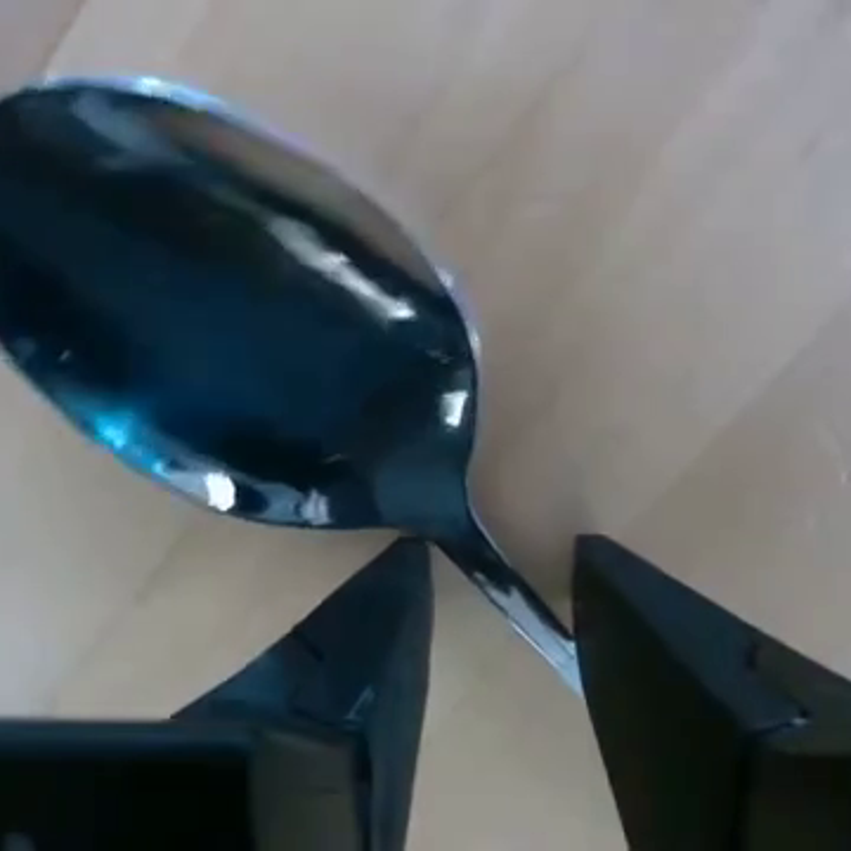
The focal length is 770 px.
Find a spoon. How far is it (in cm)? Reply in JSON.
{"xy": [209, 308], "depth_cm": 8.7}
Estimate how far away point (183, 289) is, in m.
0.086
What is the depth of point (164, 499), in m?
0.100
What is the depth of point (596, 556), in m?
0.095
